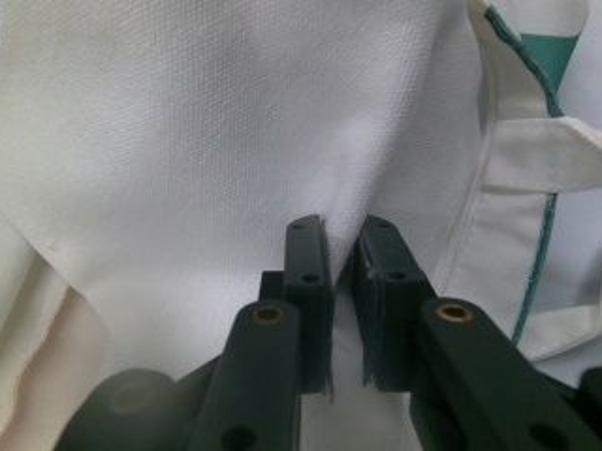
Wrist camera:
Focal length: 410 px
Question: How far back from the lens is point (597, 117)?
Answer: 19.2 centimetres

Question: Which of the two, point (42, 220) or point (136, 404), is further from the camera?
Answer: point (42, 220)

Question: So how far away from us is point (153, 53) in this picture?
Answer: 9.1 centimetres

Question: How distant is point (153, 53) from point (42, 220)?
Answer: 5.2 centimetres

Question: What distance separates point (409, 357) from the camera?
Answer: 7.4 centimetres

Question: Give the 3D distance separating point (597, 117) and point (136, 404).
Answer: 22.6 centimetres

